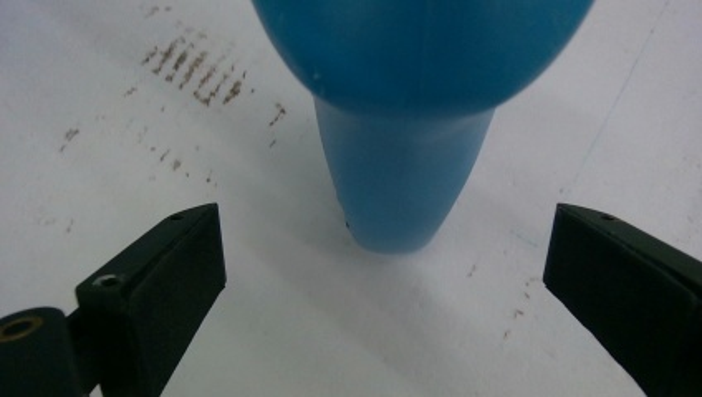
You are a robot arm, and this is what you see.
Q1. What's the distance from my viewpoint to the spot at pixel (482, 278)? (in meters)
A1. 0.175 m

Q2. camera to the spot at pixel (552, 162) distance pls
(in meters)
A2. 0.188 m

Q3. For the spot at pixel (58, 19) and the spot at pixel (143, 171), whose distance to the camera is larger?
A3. the spot at pixel (58, 19)

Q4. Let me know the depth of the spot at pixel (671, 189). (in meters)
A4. 0.178 m

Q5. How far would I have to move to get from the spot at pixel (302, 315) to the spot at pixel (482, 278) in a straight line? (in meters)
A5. 0.090 m

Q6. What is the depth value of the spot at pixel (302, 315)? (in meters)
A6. 0.177 m

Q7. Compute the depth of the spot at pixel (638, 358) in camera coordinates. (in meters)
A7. 0.071 m

